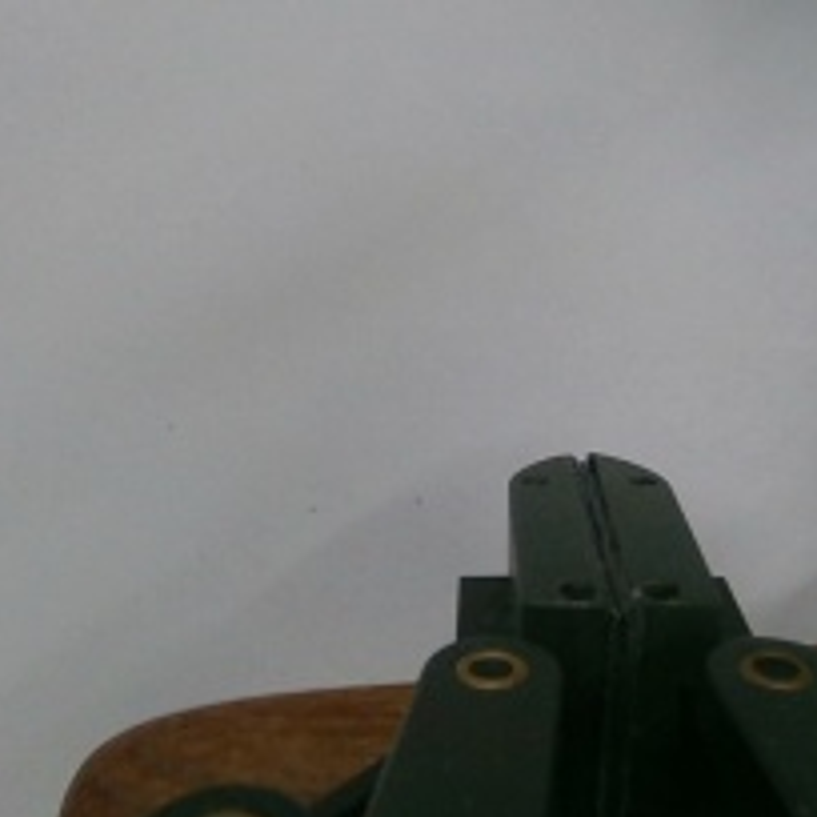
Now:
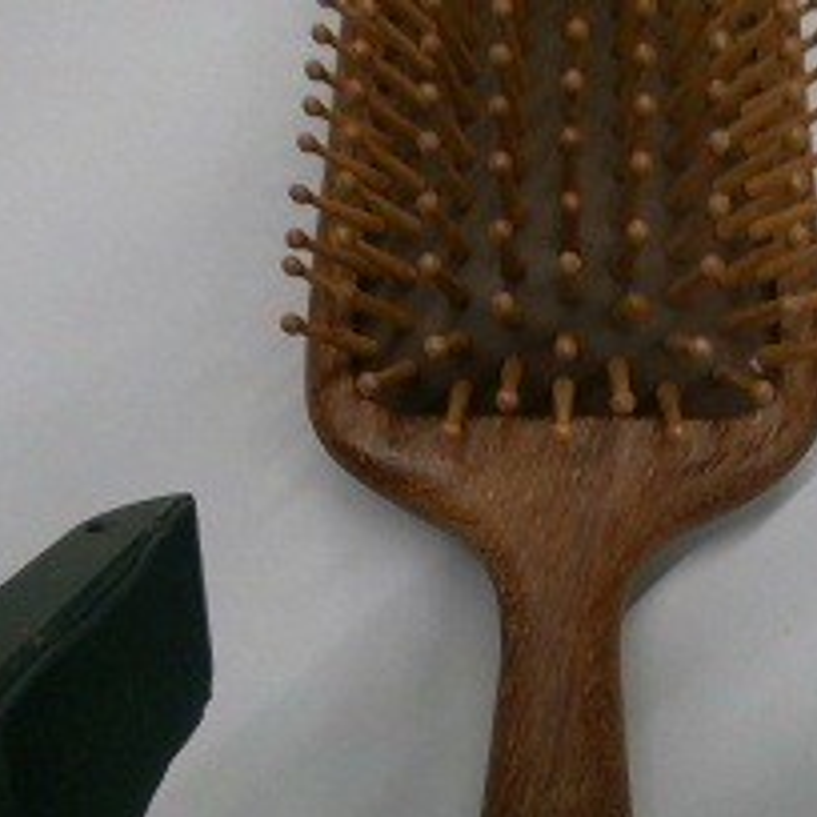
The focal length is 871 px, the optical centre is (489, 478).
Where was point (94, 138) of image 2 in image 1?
[548, 331]
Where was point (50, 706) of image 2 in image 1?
on the gripper
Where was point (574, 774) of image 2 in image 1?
moved
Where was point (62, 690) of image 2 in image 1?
on the gripper
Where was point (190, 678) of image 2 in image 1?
on the gripper
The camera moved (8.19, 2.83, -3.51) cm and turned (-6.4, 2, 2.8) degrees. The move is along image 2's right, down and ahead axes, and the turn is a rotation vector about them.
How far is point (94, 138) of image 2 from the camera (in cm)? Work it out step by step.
Same point in image 1: (548, 331)
Lens distortion: small
Corrected for the turn = (548, 331) rotated by (6.4, -2, -2.8) degrees = (509, 227)
Parallax in x = 509 - 94 = 415 px
Pixels from centre = 509 - 489 = 20 px
Depth = (focal length · move right - pixels from centre · move ahead) / parallax = (871 · 8.19 - 20 · (-3.51)) / 415 = (7133.49 - (-70.2)) / 415 = 7203.69 / 415 = 17.4 cm
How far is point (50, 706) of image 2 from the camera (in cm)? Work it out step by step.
Same point in image 1: it moves with the camera, so can't triangulate
Estimated depth ≈ 6.5 cm
